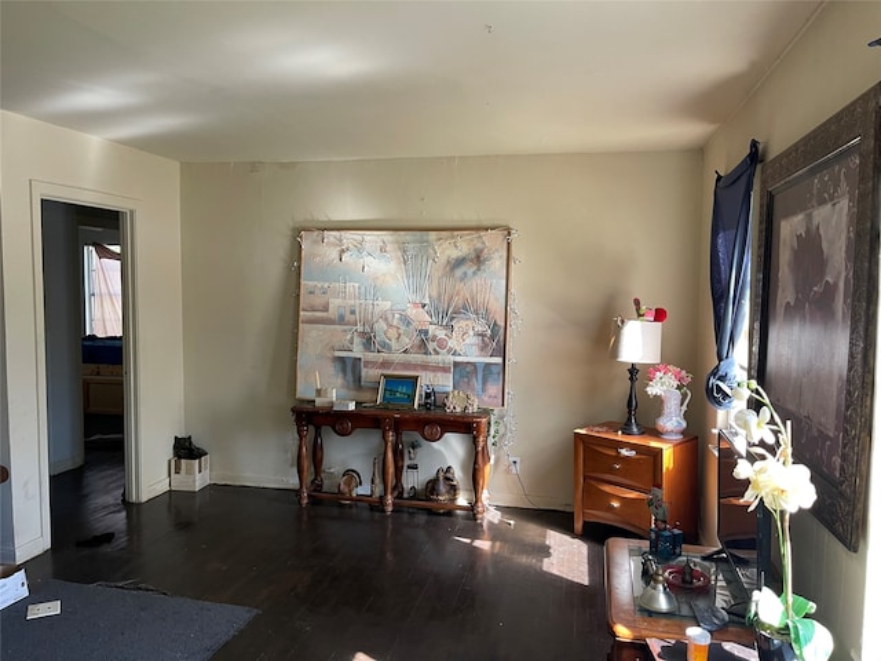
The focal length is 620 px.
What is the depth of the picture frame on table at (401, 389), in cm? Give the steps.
Endpoints: (377, 391), (419, 391)
Real size ≈ 29.8 cm
Size in the image = 419 − 377 = 42 px
Distance from the camera = focal length × real size ÷ size in the image = 620 × 29.8 ÷ 42 = 439.9 cm
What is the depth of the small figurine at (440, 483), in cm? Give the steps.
Endpoints: (442, 466), (442, 501)
Real size ≈ 24.4 cm
Size in the image = 501 − 466 = 35 px
Distance from the camera = focal length × real size ÷ size in the image = 620 × 24.4 ÷ 35 = 432.2 cm
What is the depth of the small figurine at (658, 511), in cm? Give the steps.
Endpoints: (654, 486), (661, 530)
Real size ≈ 17.2 cm
Size in the image = √((661 − 654)² + (530 − 486)²) = 45 px
Distance from the camera = focal length × real size ÷ size in the image = 620 × 17.2 ÷ 45 = 237.0 cm
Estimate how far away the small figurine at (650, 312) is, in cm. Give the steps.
Endpoints: (632, 303), (667, 316)
Real size ≈ 23.1 cm
Size in the image = √((667 − 632)² + (316 − 303)²) = 37 px
Distance from the camera = focal length × real size ÷ size in the image = 620 × 23.1 ÷ 37 = 387.1 cm
